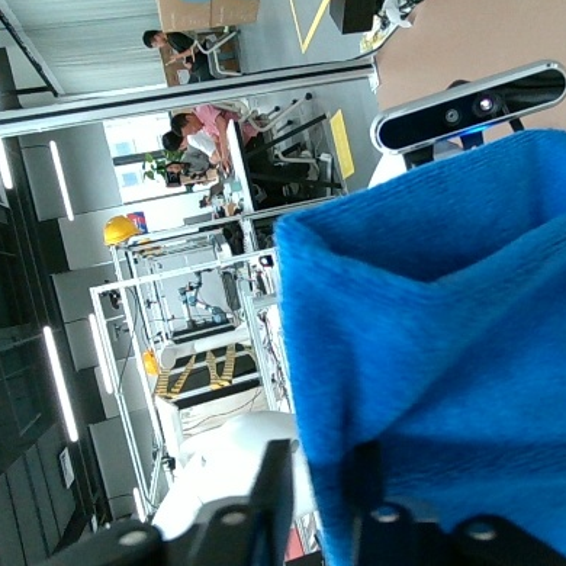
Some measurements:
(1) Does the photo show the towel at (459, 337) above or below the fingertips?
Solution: Above.
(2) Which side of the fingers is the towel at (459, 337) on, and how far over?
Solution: 3.7 cm right.
